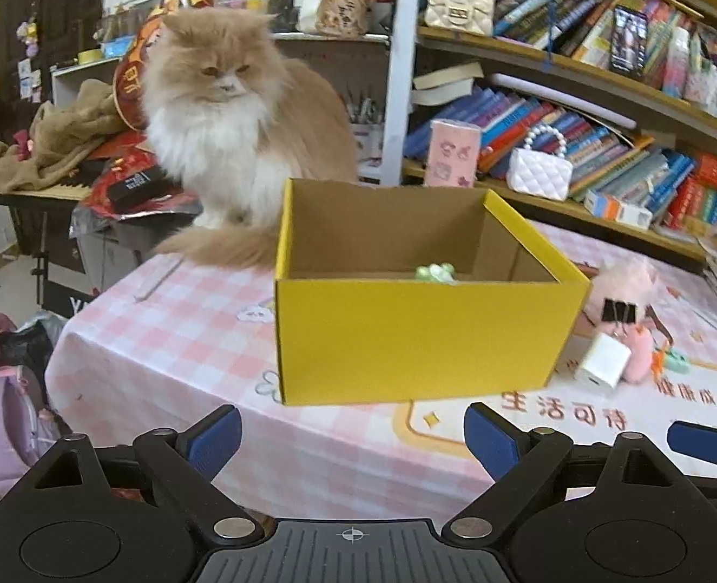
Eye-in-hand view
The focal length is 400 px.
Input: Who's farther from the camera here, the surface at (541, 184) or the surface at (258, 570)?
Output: surface at (541, 184)
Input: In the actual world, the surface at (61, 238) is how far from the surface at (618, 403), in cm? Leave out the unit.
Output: 199.5
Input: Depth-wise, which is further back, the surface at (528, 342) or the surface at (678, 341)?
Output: surface at (678, 341)
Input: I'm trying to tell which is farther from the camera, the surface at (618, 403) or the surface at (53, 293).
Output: surface at (53, 293)
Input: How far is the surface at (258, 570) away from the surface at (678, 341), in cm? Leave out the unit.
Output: 60.0
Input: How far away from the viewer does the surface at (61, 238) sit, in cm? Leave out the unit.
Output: 146.1
